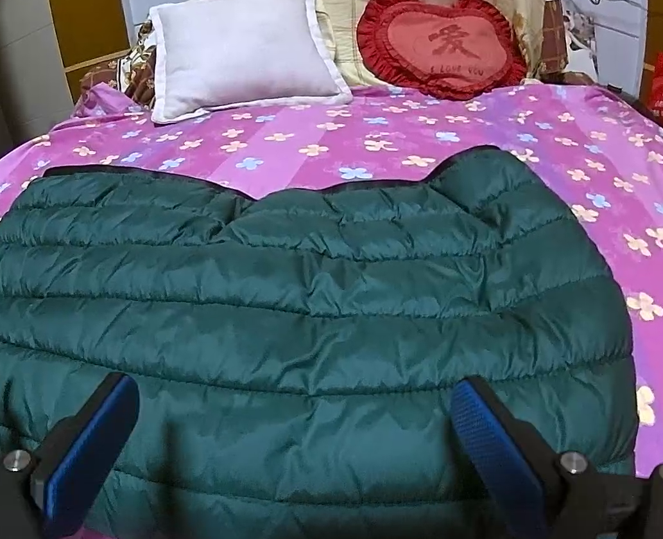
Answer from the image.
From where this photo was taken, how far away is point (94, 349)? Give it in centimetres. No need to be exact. Its depth is about 15 centimetres.
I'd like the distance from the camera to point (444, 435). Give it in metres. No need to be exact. That's 0.13 metres.
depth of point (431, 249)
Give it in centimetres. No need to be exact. Point (431, 249) sits about 21 centimetres away.
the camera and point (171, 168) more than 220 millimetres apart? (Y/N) Y
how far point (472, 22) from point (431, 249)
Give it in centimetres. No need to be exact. I'd say 97 centimetres.
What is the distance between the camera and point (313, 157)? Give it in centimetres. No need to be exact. Approximately 52 centimetres.
